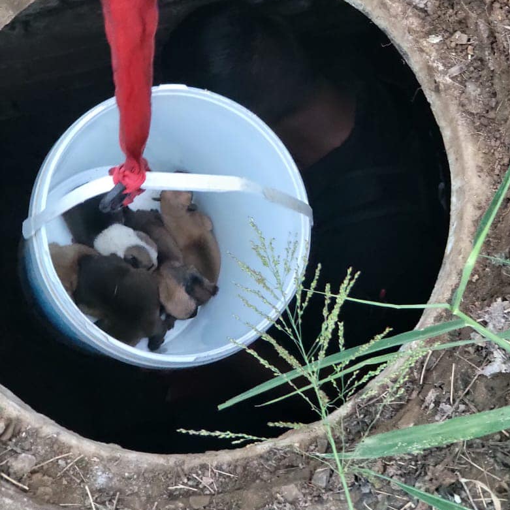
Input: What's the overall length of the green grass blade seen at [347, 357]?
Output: 22 cm
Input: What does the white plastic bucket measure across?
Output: 34 cm
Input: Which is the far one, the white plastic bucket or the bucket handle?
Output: The white plastic bucket
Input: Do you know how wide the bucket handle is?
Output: 2 cm
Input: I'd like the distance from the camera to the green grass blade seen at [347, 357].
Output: 94 cm
